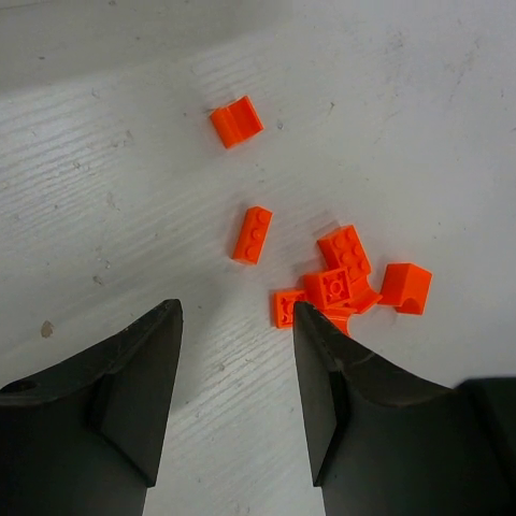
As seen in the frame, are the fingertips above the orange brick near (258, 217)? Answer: No.
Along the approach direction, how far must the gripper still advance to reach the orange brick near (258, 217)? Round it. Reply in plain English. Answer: Along the tool axis, the orange brick near (258, 217) sits beyond the tool tip by 0.04m.
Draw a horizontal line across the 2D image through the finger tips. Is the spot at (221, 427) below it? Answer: Yes.
